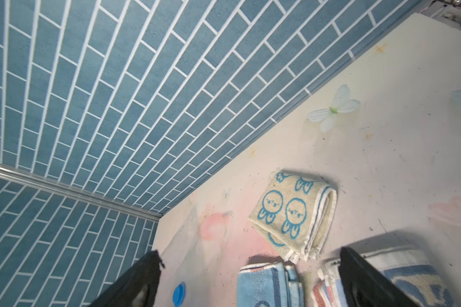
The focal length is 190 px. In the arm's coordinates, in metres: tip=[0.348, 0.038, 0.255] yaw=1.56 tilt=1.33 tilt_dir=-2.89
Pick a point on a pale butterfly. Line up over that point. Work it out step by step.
Pale butterfly: at (343, 106)
Going straight down, the gripper lands at: (399, 305)
Gap right in the picture ≈ 0.050 m, after correcting for the viewing angle (in raw pixels, the point is left of the landing spot)
Gap up in the picture ≈ 0.318 m
Picture right, in the arm's axes = (cos(yaw), sin(yaw)) = (cos(1.56), sin(1.56)) = (0.011, 1.000)
Picture up, in the arm's axes = (-sin(yaw), cos(yaw)) = (-1.000, 0.011)
Move = gap right * picture right + gap up * picture up = 0.050 * (0.011, 1.000) + 0.318 * (-1.000, 0.011) = (-0.317, 0.053) m
Goal = tip + move = (0.348, 0.038) + (-0.317, 0.053) = (0.031, 0.091) m
Distance to move = sqrt((-0.317)^2 + 0.053^2) = 0.321 m
Lined up to begin with (within 0.02 m)? 0.321 >= 0.02, so no
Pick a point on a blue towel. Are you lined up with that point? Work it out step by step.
Blue towel: at (268, 287)
Going straight down, the gripper lands at: (399, 305)
Gap right in the picture ≈ -0.177 m
Gap up in the picture ≈ 0.033 m
Picture right, in the arm's axes = (cos(yaw), sin(yaw)) = (cos(1.56), sin(1.56)) = (0.011, 1.000)
Picture up, in the arm's axes = (-sin(yaw), cos(yaw)) = (-1.000, 0.011)
Move = gap right * picture right + gap up * picture up = -0.177 * (0.011, 1.000) + 0.033 * (-1.000, 0.011) = (-0.035, -0.177) m
Goal = tip + move = (0.348, 0.038) + (-0.035, -0.177) = (0.313, -0.139) m
Distance to move = sqrt((-0.035)^2 + (-0.177)^2) = 0.180 m
Lined up (within 0.02 m)? 0.180 >= 0.02, so no
